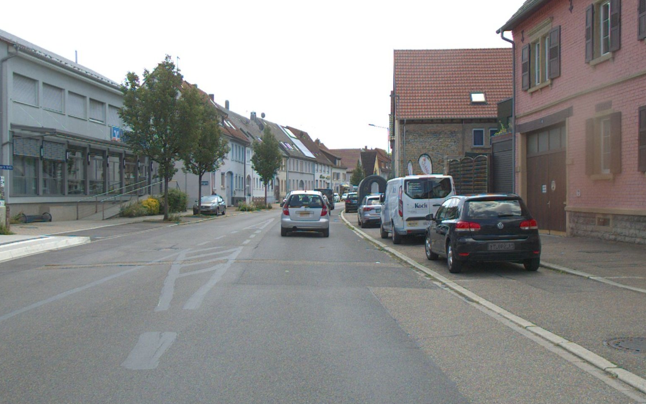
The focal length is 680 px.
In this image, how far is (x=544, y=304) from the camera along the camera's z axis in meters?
9.80

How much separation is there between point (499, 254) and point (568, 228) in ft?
33.5

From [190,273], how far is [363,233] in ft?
49.0

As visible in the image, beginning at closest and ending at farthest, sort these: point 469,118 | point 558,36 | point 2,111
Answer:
point 558,36 < point 2,111 < point 469,118

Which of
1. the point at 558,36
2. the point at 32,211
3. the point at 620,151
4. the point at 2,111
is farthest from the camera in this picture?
the point at 32,211

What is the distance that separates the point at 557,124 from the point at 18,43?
27.8 metres

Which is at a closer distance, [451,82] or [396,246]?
[396,246]

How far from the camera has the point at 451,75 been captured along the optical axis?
5678 cm

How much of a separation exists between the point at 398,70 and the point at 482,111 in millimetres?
7982

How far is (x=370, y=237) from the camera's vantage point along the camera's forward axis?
82.4 feet

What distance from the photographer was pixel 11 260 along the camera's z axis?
56.4 feet

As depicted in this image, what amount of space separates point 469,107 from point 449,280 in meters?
43.9

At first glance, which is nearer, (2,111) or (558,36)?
(558,36)

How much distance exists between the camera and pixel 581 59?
2044 cm

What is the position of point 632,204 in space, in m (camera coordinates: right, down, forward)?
(7.91, 0.05, 17.58)

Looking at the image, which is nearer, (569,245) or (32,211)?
(569,245)

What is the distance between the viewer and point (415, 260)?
645 inches

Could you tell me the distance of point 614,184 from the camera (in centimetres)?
1846

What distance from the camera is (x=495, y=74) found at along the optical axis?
5651cm

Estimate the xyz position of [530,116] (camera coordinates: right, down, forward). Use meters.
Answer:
(7.40, -2.91, 24.40)

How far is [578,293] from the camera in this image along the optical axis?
1055 centimetres

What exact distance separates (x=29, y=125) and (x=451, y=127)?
32378 millimetres

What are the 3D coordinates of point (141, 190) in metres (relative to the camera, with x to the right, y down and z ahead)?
(-13.49, -0.78, 50.22)
